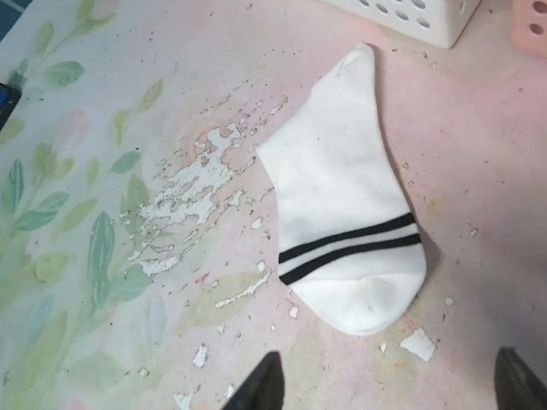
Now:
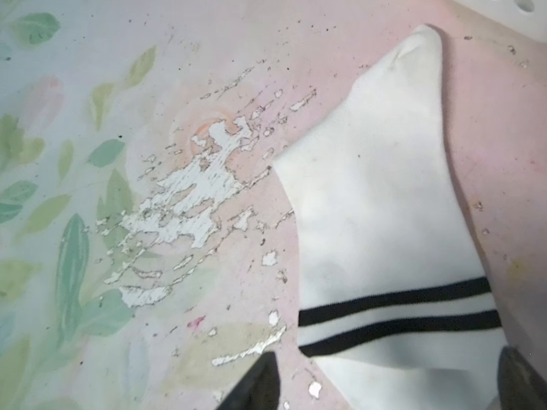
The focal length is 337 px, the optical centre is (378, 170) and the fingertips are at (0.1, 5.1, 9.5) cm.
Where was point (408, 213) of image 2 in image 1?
[355, 175]
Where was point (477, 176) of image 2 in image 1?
[404, 145]
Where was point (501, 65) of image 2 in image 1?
[418, 66]
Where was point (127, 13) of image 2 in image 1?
[139, 55]
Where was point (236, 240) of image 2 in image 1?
[231, 213]
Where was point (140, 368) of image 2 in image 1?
[159, 319]
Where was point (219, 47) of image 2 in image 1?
[213, 74]
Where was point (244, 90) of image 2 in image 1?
[233, 103]
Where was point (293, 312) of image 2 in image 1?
[275, 258]
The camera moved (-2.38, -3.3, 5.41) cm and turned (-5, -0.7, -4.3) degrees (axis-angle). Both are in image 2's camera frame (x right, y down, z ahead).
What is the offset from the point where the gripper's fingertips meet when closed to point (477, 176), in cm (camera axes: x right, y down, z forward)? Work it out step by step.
Match in image 1: (404, 145)
Lens distortion: small
With the camera's turn undone = (404, 145) rotated by (5, 0.7, 4.3) degrees = (411, 117)
Parallax in x = 411 − 477 = -66 px
Pixels from centre = 411 − 378 = 33 px
Depth = (focal length × move right − pixels from centre × move ahead) ÷ parallax = (337 × (-2.38) − 33 × 5.41) ÷ (-66) = (-802.06 − 178.53) ÷ (-66) = -980.59 ÷ (-66) = 14.9 cm
Right of the camera = (x − centre x) × depth ÷ focal length = (477 − 378) × 14.9 ÷ 337 = 4.4 cm
Down from the camera = (y − centre y) × depth ÷ focal length = (176 − 170) × 14.9 ÷ 337 = 0.3 cm
From the fingertips = (right, down, depth) − fingertips = (4.4, 0.3, 14.9) − (0.1, 5.1, 9.5) = (4.3, -4.8, 5.4) cm
Between the fingers? no
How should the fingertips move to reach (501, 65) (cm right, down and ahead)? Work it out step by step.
Match in image 1: (418, 66)
Lens distortion: small
With the camera's turn undone = (418, 66) rotated by (5, 0.7, 4.3) degrees = (433, 36)
Parallax in x = 433 − 501 = -68 px
Pixels from centre = 433 − 378 = 55 px
Depth = (focal length × move right − pixels from centre × move ahead) ÷ parallax = (337 × (-2.38) − 55 × 5.41) ÷ (-68) = (-802.06 − 297.55) ÷ (-68) = -1099.61 ÷ (-68) = 16.2 cm
Right of the camera ≈ 5.9 cm
Down from the camera ≈ -4.7 cm
From the fingertips = (right, down, depth) − fingertips = (5.9, -4.7, 16.2) − (0.1, 5.1, 9.5) = (5.8, -9.8, 6.7) cm
Between the fingers? no
